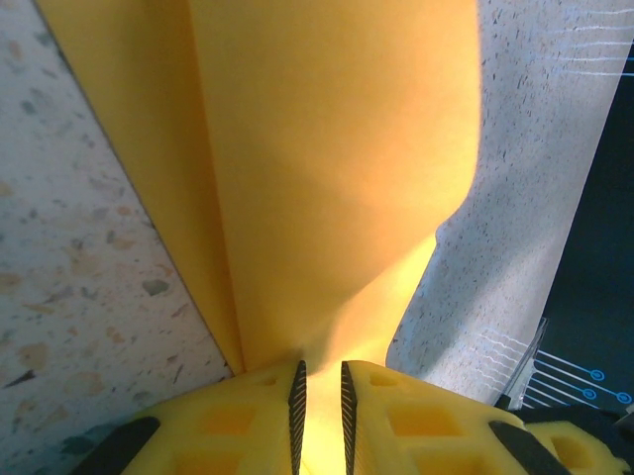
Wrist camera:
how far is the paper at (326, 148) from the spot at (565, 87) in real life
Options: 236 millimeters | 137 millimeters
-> 236 millimeters
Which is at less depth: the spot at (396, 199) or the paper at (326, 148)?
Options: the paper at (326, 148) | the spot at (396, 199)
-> the paper at (326, 148)
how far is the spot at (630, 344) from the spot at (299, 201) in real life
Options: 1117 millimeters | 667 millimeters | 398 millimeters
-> 667 millimeters
